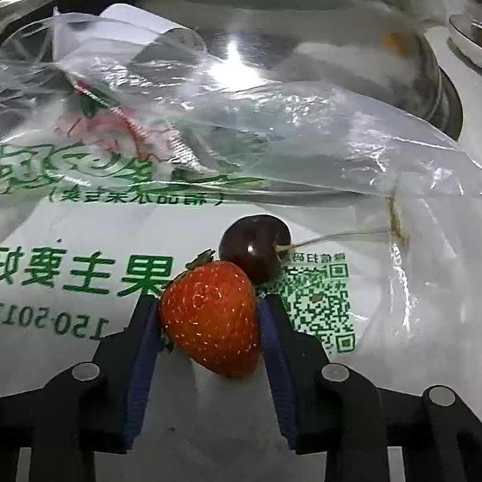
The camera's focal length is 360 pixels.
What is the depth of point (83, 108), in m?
0.176
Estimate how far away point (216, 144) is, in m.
0.154
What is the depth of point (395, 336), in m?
0.115
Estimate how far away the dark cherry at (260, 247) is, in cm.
13.7
